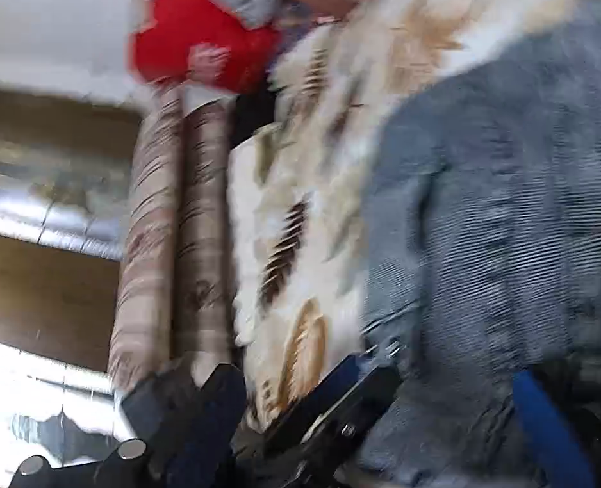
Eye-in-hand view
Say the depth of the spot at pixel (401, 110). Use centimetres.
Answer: 21.0
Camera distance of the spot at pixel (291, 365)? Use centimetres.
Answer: 43.8
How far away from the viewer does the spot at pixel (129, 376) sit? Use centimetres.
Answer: 59.9
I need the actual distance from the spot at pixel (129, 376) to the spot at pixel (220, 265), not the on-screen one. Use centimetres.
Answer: 27.5
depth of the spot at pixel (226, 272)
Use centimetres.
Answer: 76.8
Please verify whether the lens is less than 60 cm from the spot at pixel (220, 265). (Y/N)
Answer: N.
